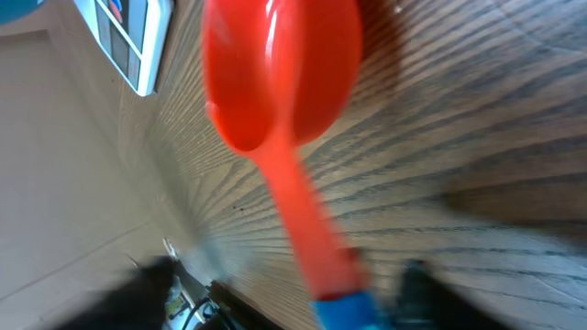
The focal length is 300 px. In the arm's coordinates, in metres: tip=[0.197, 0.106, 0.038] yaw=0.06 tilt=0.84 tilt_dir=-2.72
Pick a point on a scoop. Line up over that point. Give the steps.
Scoop: pixel (282, 44)
Going straight down, the gripper lands at: (383, 192)
Gap right in the picture ~ -0.027 m
Gap up in the picture ~ 0.060 m
Picture right, in the arm's axes = (cos(yaw), sin(yaw)) = (cos(0.06), sin(0.06)) = (0.998, 0.060)
Picture up, in the arm's axes = (-sin(yaw), cos(yaw)) = (-0.060, 0.998)
Move = gap right * picture right + gap up * picture up = -0.027 * (0.998, 0.060) + 0.060 * (-0.060, 0.998) = (-0.031, 0.058) m
Target = tip + move = (0.197, 0.106) + (-0.031, 0.058) = (0.166, 0.164) m
Length of the move = sqrt((-0.031)**2 + 0.058**2) = 0.066 m
Lined up already (within 0.02 m)? 0.066 >= 0.02, so no
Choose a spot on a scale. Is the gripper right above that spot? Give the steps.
Scale: pixel (127, 22)
Going straight down, the gripper lands at: (383, 192)
Gap right in the picture ~ -0.206 m
Gap up in the picture ~ 0.031 m
Picture right, in the arm's axes = (cos(yaw), sin(yaw)) = (cos(0.06), sin(0.06)) = (0.998, 0.060)
Picture up, in the arm's axes = (-sin(yaw), cos(yaw)) = (-0.060, 0.998)
Move = gap right * picture right + gap up * picture up = -0.206 * (0.998, 0.060) + 0.031 * (-0.060, 0.998) = (-0.207, 0.019) m
Target = tip + move = (0.197, 0.106) + (-0.207, 0.019) = (-0.010, 0.125) m
Length of the move = sqrt((-0.207)**2 + 0.019**2) = 0.208 m
Lined up (within 0.02 m)? 0.208 >= 0.02, so no
